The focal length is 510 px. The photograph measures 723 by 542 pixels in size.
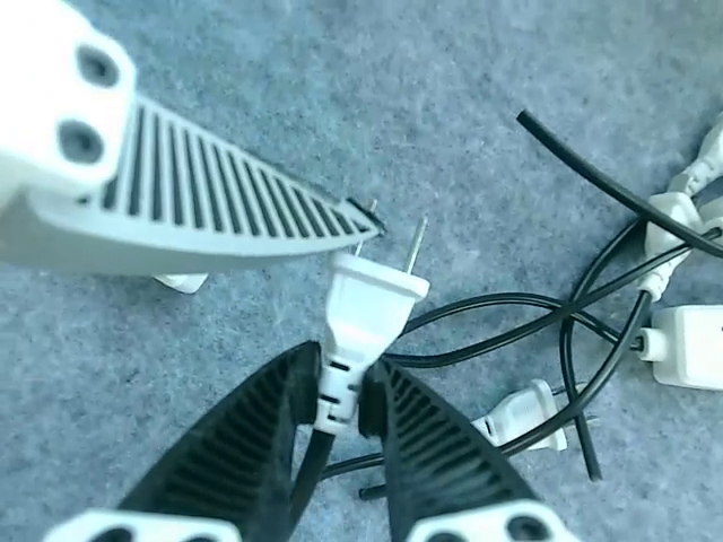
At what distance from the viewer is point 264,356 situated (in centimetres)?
18.4

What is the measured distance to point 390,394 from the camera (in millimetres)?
109

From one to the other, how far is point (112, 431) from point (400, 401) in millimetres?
121

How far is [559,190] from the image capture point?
20.1 centimetres

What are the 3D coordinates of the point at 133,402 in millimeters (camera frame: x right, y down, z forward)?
(-84, 46, 178)

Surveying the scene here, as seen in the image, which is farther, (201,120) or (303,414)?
(201,120)

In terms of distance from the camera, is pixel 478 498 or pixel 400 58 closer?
pixel 478 498

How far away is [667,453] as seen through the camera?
186 millimetres

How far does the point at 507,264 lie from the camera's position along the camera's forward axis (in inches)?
7.68

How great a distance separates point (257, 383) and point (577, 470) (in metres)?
0.132

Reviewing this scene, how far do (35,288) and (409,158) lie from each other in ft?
0.476

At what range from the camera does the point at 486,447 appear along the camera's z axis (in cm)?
9.3

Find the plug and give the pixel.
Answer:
(367,296)

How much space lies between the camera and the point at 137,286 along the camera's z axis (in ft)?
0.609

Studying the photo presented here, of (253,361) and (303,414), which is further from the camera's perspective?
(253,361)

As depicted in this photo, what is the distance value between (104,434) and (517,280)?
158 millimetres

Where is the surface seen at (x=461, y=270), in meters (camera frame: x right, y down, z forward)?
(0.033, 0.000, 0.194)

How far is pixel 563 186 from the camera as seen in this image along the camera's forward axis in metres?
0.202

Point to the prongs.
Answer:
(417,242)

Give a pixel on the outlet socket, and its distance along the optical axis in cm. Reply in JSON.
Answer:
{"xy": [688, 344], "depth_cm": 17.8}
